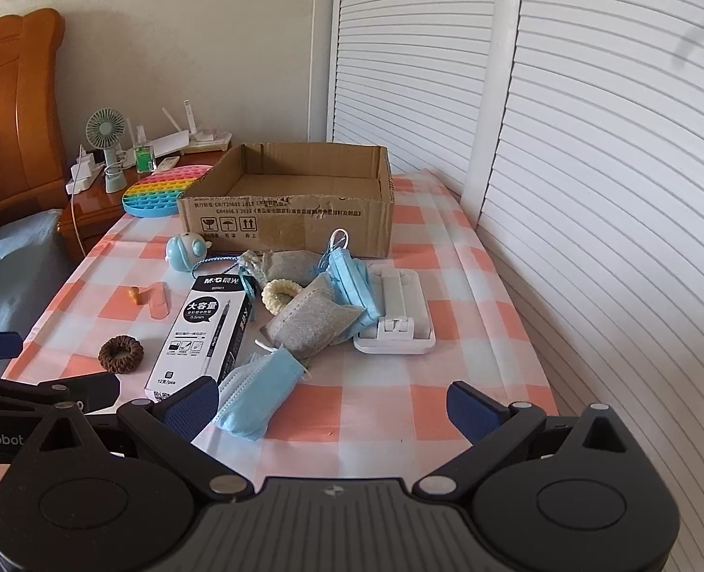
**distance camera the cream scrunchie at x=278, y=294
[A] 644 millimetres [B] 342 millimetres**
[B]

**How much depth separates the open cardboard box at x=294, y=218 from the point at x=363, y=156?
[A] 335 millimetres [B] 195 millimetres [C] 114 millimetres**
[B]

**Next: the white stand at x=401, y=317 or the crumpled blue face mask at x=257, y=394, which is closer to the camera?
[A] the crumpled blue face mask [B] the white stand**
[A]

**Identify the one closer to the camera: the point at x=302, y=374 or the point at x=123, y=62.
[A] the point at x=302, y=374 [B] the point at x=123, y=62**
[A]

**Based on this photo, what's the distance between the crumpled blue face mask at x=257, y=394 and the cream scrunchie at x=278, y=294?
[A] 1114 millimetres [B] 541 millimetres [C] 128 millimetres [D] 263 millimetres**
[C]

